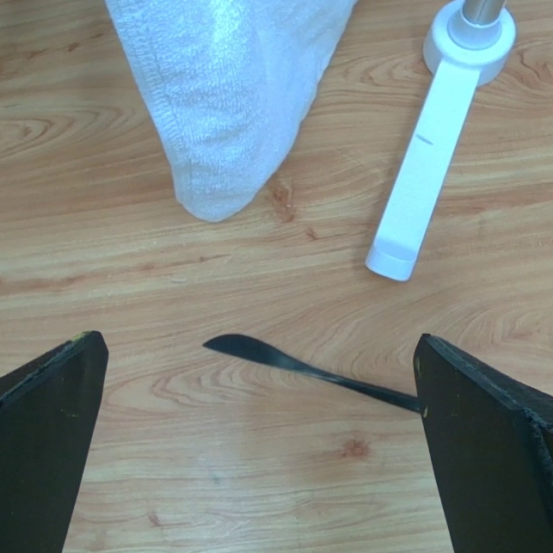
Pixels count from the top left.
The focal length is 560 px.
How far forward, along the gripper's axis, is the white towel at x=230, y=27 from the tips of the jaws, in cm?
13.5 cm
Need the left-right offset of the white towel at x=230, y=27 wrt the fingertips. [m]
Left 0.013 m
